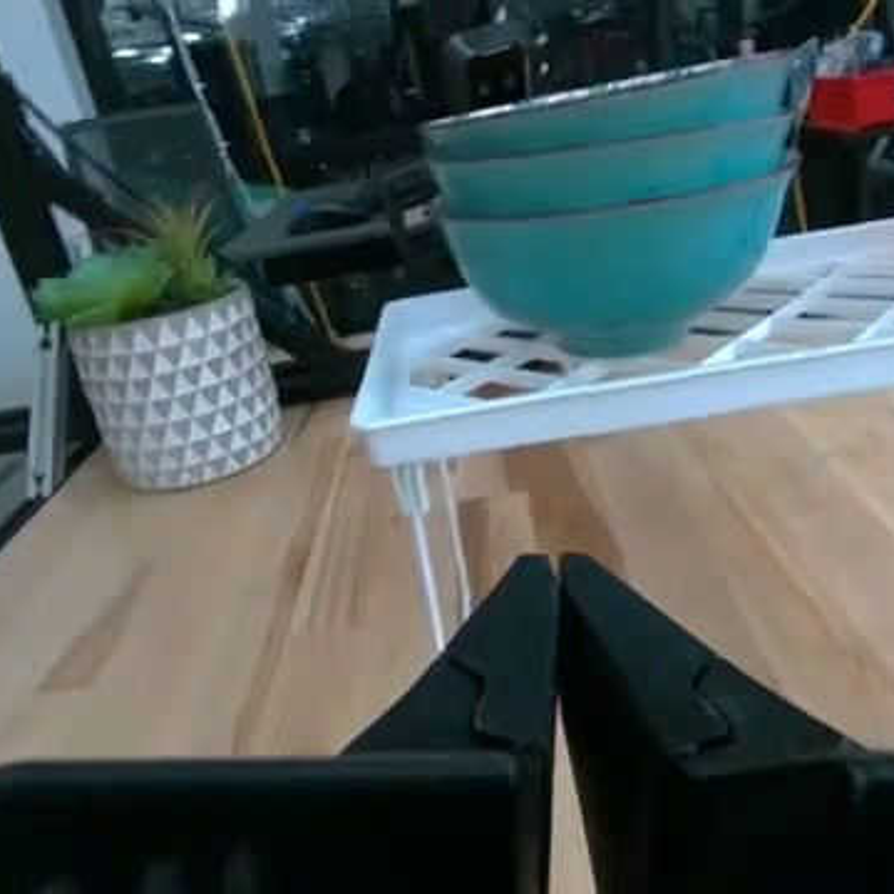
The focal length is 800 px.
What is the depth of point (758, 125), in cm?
21.7
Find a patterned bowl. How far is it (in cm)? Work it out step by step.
Location: (604, 276)
Endpoints: (480, 294), (767, 245)
Apparent size = sqrt((767 - 480)^2 + (294 - 245)^2) = 291 px
Real size ≈ 8.9 cm
Depth = focal length * real size / apparent size = 800 * 8.9 / 291 = 24.5 cm
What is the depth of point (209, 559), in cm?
49.2
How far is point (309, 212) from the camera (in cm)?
118.8
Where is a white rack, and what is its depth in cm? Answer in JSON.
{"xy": [880, 306], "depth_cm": 27.4}
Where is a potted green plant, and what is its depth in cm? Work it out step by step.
Location: (152, 309)
Endpoints: (116, 248), (232, 473)
Apparent size = sqrt((232 - 116)^2 + (473 - 248)^2) = 253 px
Real size ≈ 18.4 cm
Depth = focal length * real size / apparent size = 800 * 18.4 / 253 = 58.2 cm
